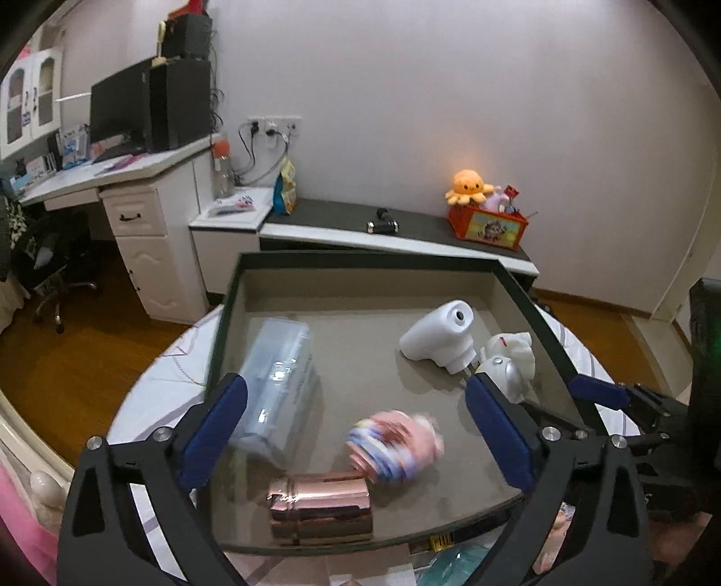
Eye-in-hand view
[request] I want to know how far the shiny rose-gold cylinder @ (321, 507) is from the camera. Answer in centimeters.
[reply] 10.8cm
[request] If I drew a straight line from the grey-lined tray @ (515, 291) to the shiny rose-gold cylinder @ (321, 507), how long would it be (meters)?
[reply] 0.264m
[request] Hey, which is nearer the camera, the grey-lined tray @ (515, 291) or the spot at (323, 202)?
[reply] The grey-lined tray @ (515, 291)
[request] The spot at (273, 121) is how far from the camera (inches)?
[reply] 39.4in
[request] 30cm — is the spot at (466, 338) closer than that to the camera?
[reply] Yes
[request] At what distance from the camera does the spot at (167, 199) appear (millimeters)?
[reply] 755mm
